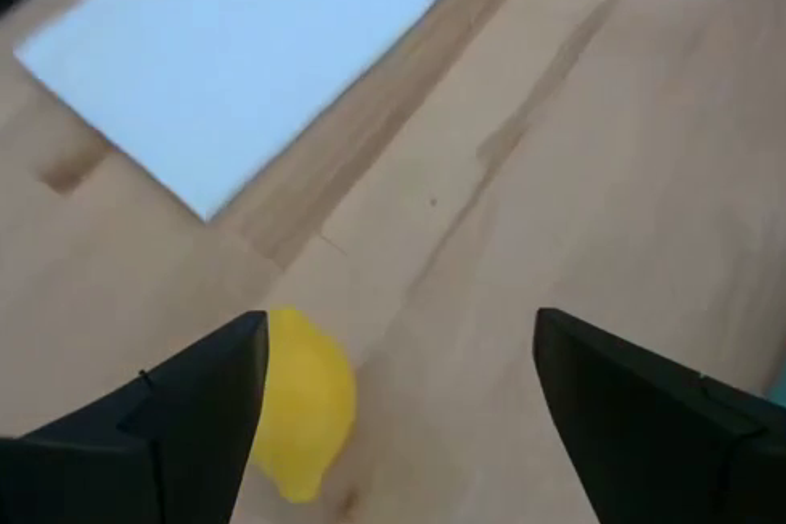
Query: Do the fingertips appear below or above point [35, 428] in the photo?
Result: Above.
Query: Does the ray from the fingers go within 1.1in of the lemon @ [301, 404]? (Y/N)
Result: N.
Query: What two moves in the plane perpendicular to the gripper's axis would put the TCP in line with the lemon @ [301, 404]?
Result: Left: 1.0in / down: 1.9in.
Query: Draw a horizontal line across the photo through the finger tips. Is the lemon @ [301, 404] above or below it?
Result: Below.
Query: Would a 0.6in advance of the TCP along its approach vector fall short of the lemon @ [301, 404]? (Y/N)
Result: Y.
